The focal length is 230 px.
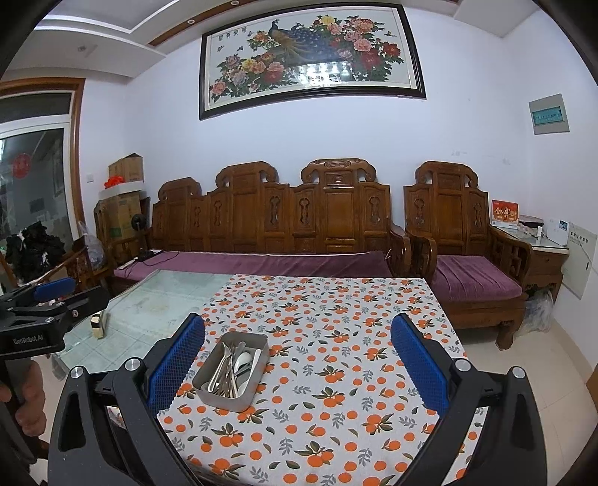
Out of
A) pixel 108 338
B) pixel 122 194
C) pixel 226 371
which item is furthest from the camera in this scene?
pixel 122 194

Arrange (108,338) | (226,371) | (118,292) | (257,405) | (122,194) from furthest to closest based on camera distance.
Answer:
(122,194) > (118,292) > (108,338) > (226,371) > (257,405)

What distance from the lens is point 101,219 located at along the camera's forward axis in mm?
1588

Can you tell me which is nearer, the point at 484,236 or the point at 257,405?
the point at 257,405

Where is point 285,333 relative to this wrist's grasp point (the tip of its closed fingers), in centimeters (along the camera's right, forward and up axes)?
(-3.5, 50.3, -19.5)

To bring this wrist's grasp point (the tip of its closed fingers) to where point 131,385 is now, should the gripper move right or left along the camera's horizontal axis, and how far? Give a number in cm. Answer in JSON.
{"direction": "left", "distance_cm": 5.8}

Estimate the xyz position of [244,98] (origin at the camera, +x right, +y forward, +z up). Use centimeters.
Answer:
(-41.8, 149.3, 121.6)

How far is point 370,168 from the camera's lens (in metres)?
1.440

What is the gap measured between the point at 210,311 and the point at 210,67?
2023 millimetres

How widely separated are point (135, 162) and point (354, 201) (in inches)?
84.92

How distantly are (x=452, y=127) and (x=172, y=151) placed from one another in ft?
7.778

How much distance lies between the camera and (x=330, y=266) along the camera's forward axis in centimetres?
133.5

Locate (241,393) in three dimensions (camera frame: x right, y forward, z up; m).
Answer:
(-0.117, 0.406, -0.295)

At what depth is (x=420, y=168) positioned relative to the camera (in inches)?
53.23

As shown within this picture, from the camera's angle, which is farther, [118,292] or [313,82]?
[118,292]

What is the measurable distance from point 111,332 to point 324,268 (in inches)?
44.11

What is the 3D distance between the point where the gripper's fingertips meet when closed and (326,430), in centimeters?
35.8

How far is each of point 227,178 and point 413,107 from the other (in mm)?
1522

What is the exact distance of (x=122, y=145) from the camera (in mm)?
1852

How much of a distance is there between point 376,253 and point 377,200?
360mm

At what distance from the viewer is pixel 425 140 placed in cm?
130.5

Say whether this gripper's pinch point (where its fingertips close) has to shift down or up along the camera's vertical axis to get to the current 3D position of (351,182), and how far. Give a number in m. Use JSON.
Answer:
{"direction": "up", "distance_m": 0.514}

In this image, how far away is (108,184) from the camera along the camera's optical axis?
1.629 metres

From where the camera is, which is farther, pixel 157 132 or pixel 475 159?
pixel 157 132

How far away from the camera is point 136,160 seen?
180.4 cm

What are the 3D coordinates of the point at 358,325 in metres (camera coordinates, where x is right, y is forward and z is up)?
(0.180, 0.635, -0.215)

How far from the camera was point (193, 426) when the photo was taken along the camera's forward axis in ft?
1.068
